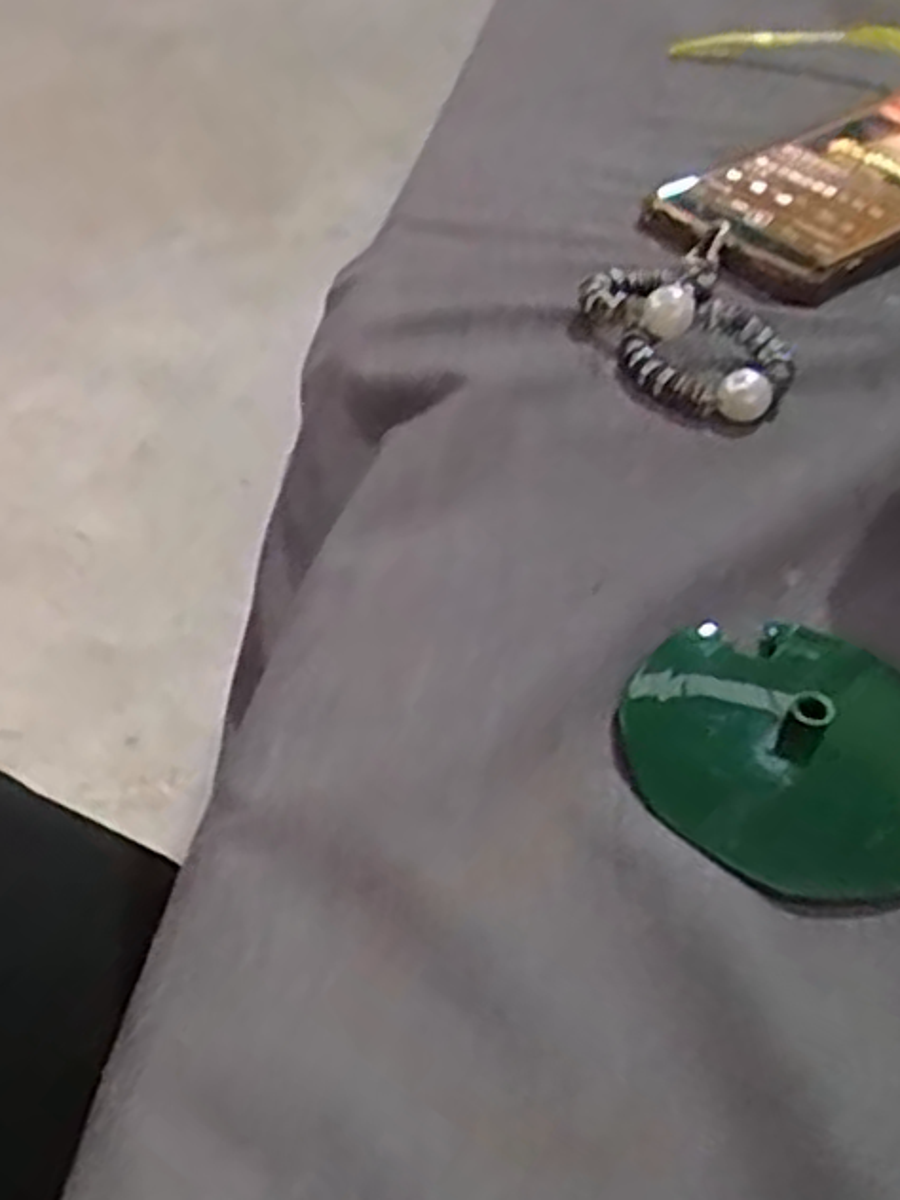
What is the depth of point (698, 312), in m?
0.352
